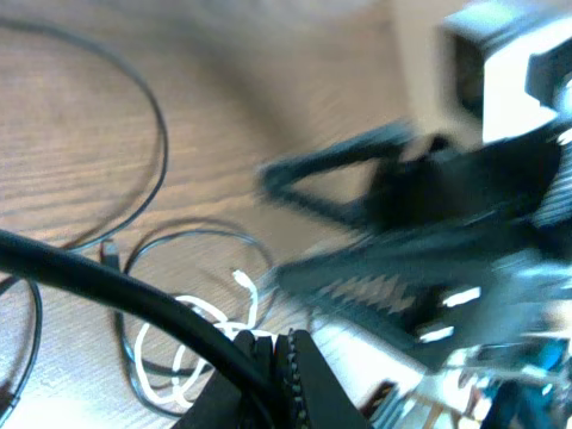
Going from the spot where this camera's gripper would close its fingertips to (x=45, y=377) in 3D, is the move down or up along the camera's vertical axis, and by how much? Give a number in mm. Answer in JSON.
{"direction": "down", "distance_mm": 99}

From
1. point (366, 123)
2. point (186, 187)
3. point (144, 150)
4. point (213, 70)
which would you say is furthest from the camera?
point (366, 123)

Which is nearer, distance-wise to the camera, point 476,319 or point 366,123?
point 476,319

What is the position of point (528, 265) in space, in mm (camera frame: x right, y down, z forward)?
(80, 17, 129)

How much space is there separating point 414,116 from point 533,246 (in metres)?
0.853

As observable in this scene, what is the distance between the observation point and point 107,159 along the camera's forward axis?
0.361m

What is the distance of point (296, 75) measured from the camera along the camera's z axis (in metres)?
0.591

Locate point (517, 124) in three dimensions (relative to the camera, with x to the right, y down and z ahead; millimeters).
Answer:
(89, -34, 150)

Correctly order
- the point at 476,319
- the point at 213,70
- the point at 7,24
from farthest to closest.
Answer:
the point at 213,70
the point at 7,24
the point at 476,319

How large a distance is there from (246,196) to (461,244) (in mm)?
378

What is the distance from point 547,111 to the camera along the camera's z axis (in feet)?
0.463

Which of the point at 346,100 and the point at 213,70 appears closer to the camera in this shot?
the point at 213,70

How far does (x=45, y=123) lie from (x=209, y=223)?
0.190 m

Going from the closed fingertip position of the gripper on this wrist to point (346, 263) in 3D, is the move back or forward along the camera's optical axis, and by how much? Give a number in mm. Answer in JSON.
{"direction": "forward", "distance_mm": 45}

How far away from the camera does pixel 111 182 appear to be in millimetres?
362

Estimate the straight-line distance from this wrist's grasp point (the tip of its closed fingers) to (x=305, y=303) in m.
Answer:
0.056

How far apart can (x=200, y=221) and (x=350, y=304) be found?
12.17 inches

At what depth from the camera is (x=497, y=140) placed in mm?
154

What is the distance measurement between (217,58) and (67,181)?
0.794 ft

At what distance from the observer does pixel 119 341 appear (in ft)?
1.165

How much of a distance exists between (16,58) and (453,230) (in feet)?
1.170

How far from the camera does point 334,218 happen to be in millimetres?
219

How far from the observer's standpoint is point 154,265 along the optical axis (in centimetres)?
38.7

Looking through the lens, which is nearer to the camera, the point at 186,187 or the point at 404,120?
the point at 186,187

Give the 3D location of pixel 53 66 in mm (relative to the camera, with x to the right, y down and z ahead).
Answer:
(-205, -130, 331)

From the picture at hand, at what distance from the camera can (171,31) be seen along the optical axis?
1.401 ft

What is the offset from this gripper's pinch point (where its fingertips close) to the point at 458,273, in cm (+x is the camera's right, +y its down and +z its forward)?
(6.2, -1.4, 3.7)
